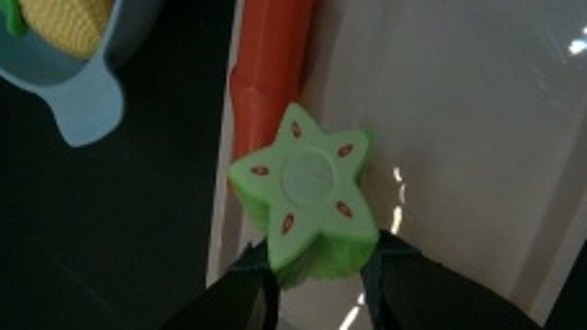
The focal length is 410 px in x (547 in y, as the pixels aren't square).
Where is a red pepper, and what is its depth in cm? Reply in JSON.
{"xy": [274, 47], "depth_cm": 15.5}
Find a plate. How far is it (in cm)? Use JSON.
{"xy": [498, 78], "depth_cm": 14.9}
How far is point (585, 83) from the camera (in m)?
0.14
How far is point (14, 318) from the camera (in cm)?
31.2
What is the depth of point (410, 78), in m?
0.16
